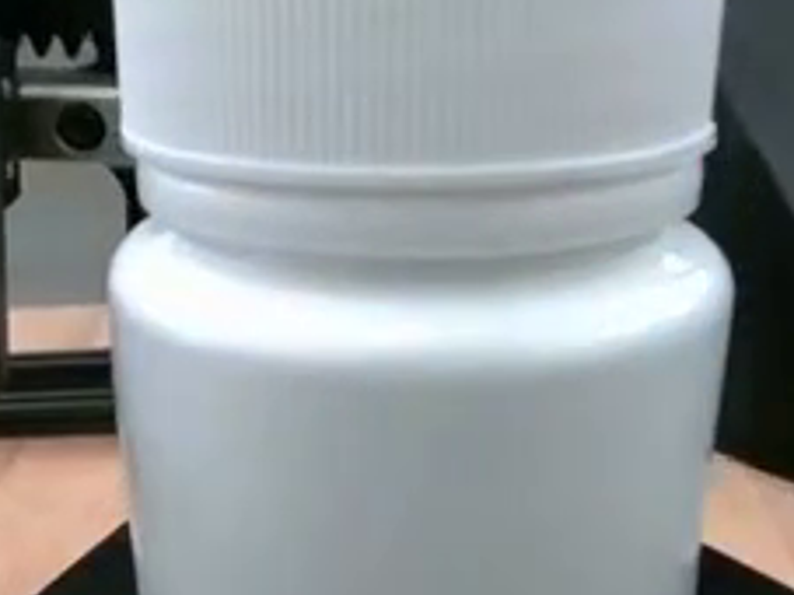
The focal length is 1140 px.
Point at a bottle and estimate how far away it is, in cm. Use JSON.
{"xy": [414, 407], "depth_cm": 6.0}
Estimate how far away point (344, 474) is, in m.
0.06
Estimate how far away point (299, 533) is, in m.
0.07
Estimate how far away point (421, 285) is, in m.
0.06
